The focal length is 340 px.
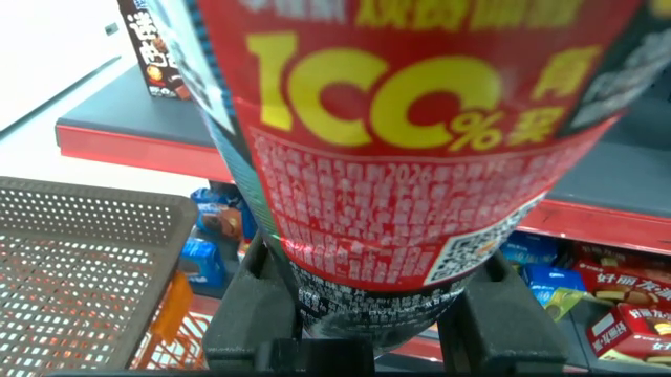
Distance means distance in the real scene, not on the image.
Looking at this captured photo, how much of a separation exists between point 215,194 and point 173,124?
331 millimetres

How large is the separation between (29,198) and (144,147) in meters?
0.153

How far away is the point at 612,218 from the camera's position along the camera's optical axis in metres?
0.381

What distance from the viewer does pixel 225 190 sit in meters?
0.744

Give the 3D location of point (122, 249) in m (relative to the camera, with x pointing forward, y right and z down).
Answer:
(0.437, -0.274, 0.072)

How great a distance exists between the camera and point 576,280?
657 mm

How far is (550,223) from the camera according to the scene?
391mm

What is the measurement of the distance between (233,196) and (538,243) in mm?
629

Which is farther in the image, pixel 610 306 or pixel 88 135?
pixel 610 306

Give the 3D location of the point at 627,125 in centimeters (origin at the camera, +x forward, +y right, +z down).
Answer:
(51.0, 41.8, -9.9)

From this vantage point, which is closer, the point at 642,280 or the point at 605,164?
the point at 605,164

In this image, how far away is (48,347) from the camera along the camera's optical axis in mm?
359

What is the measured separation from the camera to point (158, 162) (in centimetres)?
42.2

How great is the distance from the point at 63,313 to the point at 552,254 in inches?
30.96

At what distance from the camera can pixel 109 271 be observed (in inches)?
16.55

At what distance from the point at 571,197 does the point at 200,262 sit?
0.629m

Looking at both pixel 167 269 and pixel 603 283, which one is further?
pixel 603 283

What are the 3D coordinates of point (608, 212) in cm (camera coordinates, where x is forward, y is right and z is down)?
(38.0, 29.2, 2.1)

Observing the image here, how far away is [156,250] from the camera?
0.434 m

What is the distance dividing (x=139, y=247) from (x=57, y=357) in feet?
0.442

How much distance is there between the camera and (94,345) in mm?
365
